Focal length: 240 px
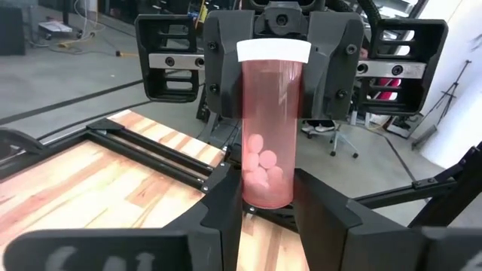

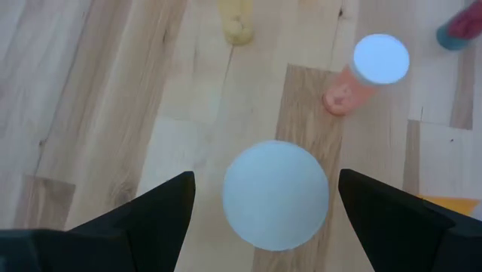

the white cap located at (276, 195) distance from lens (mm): 101
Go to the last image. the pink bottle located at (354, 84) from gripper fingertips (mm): 70
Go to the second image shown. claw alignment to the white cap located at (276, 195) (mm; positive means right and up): 4, -1
